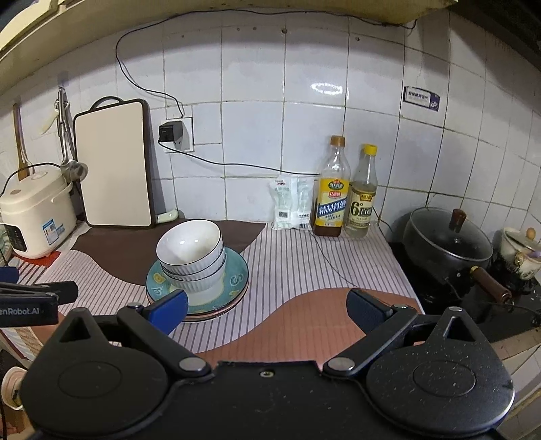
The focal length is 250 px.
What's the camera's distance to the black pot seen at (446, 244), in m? The distance between the lens and the black pot seen at (446, 244) is 0.460 metres.
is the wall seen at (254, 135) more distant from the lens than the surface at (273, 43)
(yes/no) Yes.
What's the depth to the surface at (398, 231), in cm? The camera sees the surface at (398, 231) at a depth of 72.7 centimetres.
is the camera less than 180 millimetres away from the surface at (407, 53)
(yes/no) No.
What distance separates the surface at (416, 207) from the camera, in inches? From the lens, the surface at (416, 207) is about 26.7 inches away.
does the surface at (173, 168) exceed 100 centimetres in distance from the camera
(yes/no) No.
